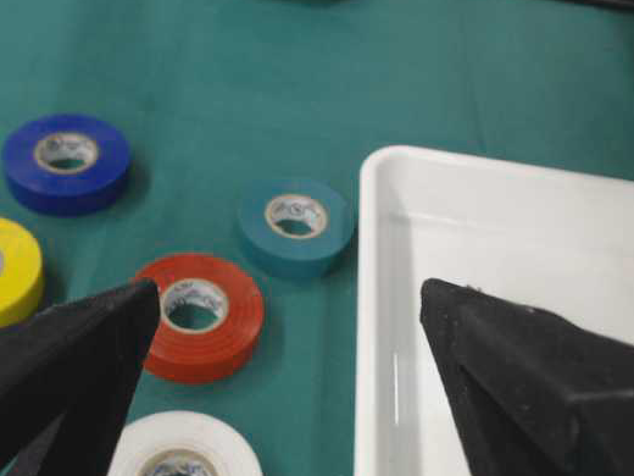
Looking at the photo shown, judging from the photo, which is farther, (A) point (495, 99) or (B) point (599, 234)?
(A) point (495, 99)

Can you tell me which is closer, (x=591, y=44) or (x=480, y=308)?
(x=480, y=308)

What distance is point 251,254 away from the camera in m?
0.446

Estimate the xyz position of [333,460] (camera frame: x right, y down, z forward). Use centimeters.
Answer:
(0.8, 10.6, 37.2)

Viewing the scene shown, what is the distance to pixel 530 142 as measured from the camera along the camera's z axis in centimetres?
57.5

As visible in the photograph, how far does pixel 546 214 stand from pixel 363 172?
0.125 m

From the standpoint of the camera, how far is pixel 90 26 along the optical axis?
584 mm

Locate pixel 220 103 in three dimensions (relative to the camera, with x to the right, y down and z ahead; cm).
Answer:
(-6.6, -9.2, 54.6)

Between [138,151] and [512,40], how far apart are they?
344 mm

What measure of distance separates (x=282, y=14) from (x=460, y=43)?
0.147 m

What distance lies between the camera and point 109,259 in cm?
43.5

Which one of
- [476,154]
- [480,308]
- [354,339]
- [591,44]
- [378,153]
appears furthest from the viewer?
[591,44]

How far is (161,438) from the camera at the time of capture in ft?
1.131

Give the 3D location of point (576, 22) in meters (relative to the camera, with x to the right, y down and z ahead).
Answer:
(0.230, -0.191, 0.713)

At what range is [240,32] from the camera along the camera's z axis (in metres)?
0.611

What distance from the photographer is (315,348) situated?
41.6 centimetres

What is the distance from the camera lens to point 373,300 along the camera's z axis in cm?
38.8

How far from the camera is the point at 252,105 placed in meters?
0.551

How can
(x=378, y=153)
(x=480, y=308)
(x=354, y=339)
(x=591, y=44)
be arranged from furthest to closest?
(x=591, y=44), (x=378, y=153), (x=354, y=339), (x=480, y=308)

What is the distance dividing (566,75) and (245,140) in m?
0.285

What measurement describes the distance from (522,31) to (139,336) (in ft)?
2.015

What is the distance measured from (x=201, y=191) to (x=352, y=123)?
5.09 inches

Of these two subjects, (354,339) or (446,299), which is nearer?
(446,299)
